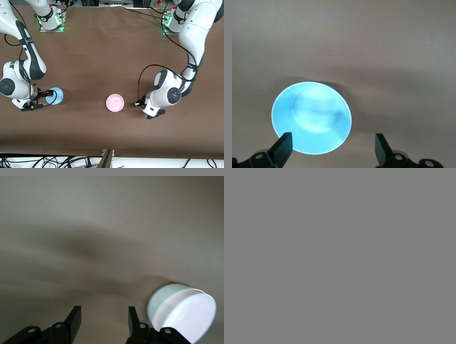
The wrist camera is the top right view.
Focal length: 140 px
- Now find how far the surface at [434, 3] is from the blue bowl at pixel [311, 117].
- Approximately 0.268 m.
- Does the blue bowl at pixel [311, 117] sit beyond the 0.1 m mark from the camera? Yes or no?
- yes
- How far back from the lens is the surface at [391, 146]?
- That's 0.269 m.
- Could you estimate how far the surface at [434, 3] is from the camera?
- The depth is 0.210 m.
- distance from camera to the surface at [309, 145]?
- I'd say 0.237 m.
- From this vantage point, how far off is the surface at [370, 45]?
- Depth: 0.226 m.
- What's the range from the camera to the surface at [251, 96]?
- Looks like 0.251 m.
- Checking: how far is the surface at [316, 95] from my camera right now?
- Depth: 0.239 m.
